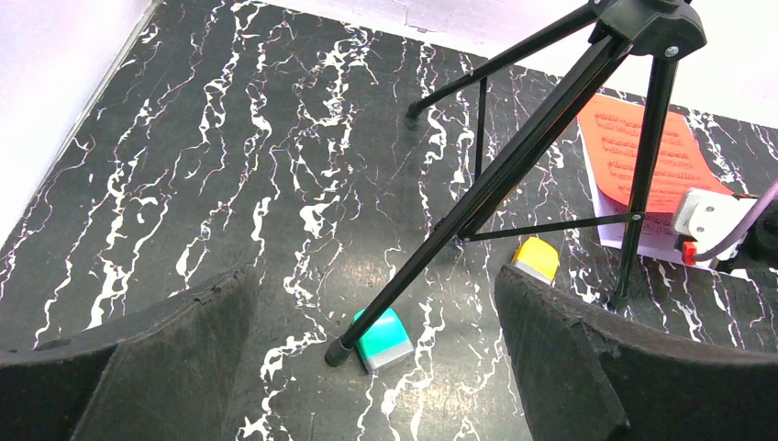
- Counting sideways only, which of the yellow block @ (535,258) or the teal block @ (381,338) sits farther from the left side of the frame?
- The yellow block
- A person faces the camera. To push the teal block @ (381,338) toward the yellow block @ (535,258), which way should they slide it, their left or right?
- Left
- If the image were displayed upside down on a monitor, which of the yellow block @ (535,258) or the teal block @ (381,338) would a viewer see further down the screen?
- The yellow block
